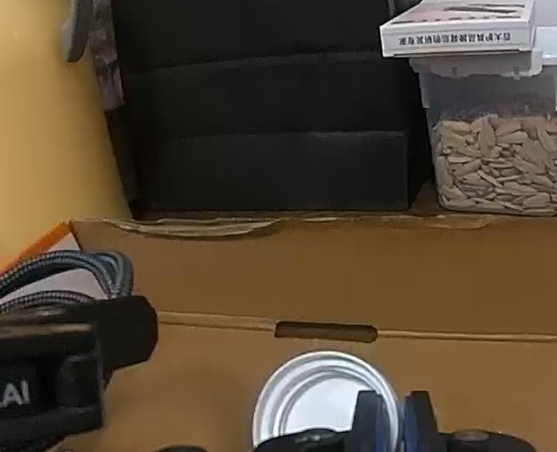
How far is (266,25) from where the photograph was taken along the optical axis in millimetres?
468

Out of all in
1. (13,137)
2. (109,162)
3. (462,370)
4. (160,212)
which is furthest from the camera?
(160,212)

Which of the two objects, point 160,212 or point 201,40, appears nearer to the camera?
point 201,40

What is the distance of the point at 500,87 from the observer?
1.304 feet

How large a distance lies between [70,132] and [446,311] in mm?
304

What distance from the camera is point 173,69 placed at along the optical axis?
1.696 ft

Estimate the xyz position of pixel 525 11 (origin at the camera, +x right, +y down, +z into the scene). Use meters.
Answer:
(0.159, -0.145, 0.378)

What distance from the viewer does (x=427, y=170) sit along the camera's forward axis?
494 mm

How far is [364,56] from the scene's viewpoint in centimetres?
44.1

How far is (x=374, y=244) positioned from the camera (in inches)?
12.09

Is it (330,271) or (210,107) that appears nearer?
(330,271)

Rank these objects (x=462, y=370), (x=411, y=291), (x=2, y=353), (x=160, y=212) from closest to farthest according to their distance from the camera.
1. (x=2, y=353)
2. (x=462, y=370)
3. (x=411, y=291)
4. (x=160, y=212)

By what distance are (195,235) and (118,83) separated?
26.4 cm

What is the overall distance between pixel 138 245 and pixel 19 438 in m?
0.25

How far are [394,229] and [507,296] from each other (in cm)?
6.5

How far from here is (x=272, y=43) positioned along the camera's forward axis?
1.546 ft

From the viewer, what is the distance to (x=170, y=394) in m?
0.32

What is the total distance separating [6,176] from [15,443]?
0.36m

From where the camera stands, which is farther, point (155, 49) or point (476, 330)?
point (155, 49)

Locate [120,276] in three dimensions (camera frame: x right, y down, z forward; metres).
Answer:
(-0.051, 0.016, 0.197)

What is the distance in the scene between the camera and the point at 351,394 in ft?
0.49

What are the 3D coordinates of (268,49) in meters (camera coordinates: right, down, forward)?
(-0.010, -0.136, 0.474)

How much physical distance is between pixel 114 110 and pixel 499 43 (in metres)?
0.35
